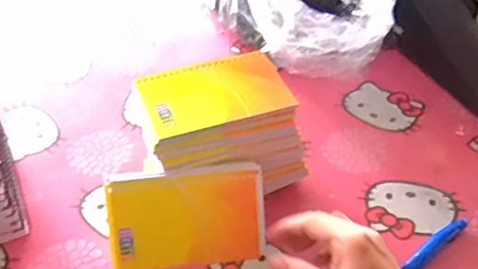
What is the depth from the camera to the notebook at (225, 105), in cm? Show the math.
Opposite edges: (141, 118), (285, 83)
Actual span across the view ≈ 13.4 cm
Span in the image = sqrt((285 - 141)^2 + (118 - 83)^2) = 148 px
Focal length ≈ 530 px
Depth = focal length * actual span / span in the image = 530 * 13.4 / 148 = 48.0 cm
